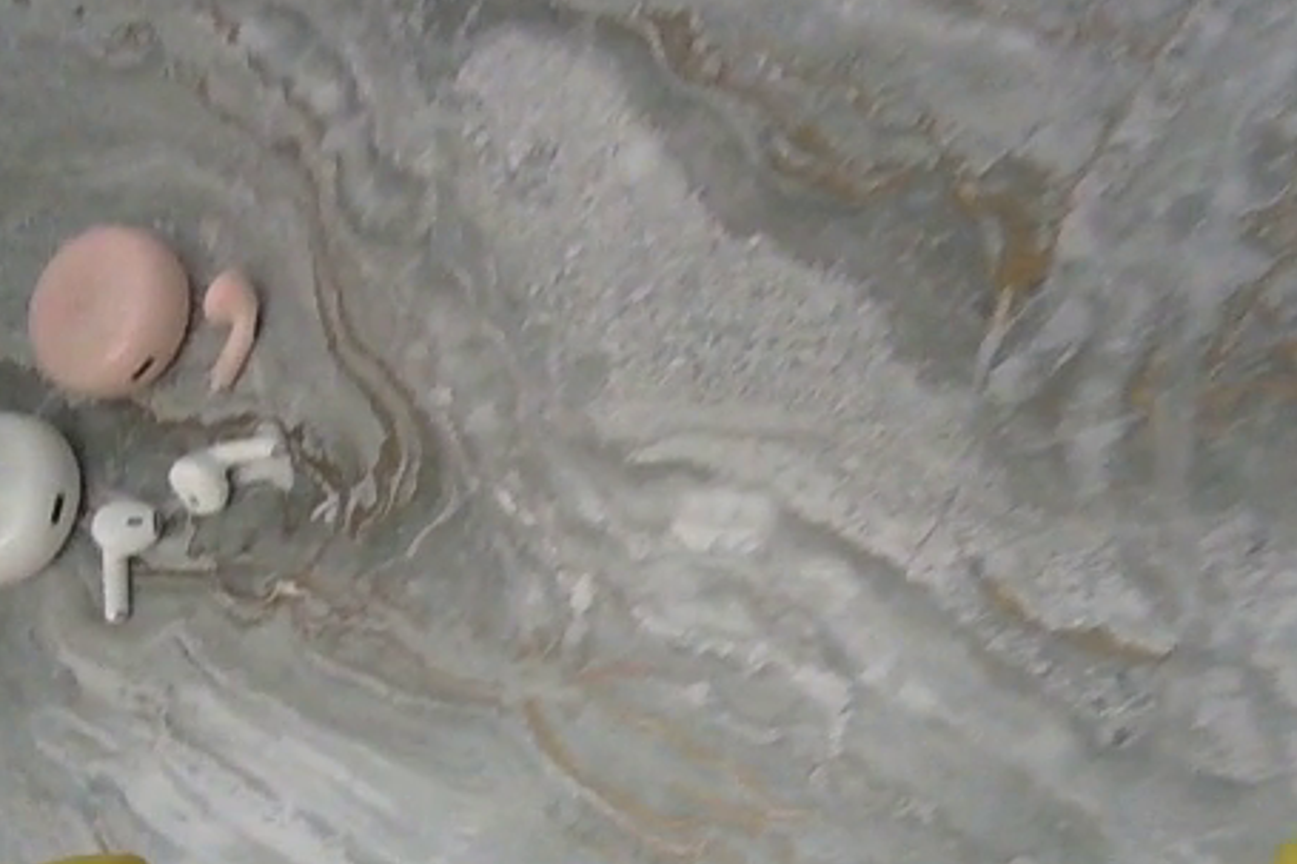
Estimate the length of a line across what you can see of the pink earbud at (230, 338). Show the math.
Actual size ≈ 3.1 cm
Opposite edges: (230, 269), (230, 383)
Size in pixels = 383 − 269 = 114 px
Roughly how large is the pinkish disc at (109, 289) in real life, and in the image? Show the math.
Actual size ≈ 4.8 cm
Opposite edges: (109, 226), (109, 397)
Size in pixels = 397 − 226 = 171 px
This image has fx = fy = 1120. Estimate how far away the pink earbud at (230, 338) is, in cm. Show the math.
Distance = focal length × actual size / size in pixels = 1120 × 3.1 / 114 = 30.5 cm
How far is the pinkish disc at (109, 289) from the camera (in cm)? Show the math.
Distance = focal length × actual size / size in pixels = 1120 × 4.8 / 171 = 31.4 cm
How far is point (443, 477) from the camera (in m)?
0.275
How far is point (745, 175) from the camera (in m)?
0.259
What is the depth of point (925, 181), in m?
0.242
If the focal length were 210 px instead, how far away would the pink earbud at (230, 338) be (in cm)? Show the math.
Distance = focal length × actual size / size in pixels = 210 × 3.1 / 114 = 5.7 cm
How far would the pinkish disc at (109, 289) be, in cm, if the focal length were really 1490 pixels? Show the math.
Distance = focal length × actual size / size in pixels = 1490 × 4.8 / 171 = 41.8 cm
